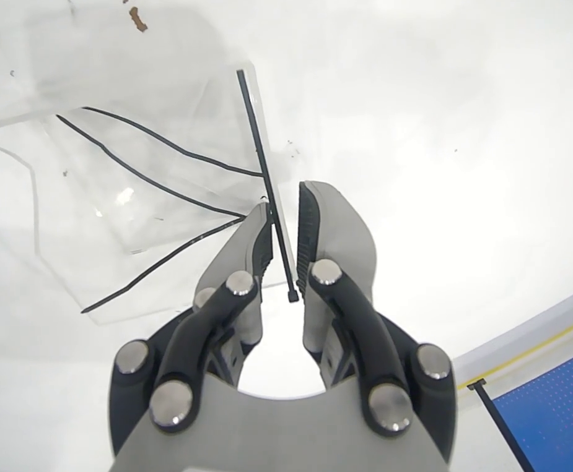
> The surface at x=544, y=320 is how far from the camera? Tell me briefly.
The estimated depth of the surface at x=544, y=320 from the camera is 2017 millimeters.
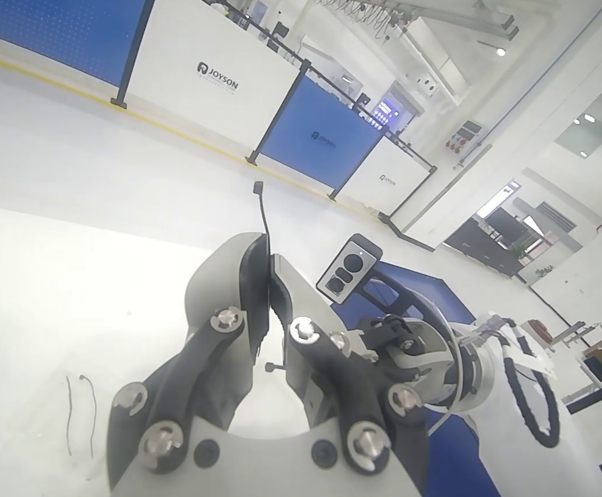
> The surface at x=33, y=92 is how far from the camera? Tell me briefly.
The estimated depth of the surface at x=33, y=92 from the camera is 1841 millimeters.
